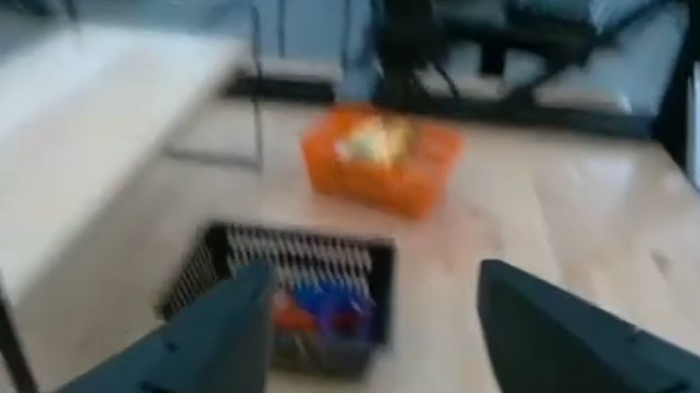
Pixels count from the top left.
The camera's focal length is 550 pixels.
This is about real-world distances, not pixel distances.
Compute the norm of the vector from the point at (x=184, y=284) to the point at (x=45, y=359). approx. 11.5cm
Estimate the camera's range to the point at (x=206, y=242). approx. 44.2cm
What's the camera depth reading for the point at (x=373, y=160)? approx. 55.9cm
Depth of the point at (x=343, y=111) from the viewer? approx. 64.3cm
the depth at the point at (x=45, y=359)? approx. 39.3cm
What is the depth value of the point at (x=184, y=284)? approx. 40.4cm
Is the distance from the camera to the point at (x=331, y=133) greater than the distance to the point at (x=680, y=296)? yes
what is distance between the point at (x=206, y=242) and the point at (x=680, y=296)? approx. 41.5cm
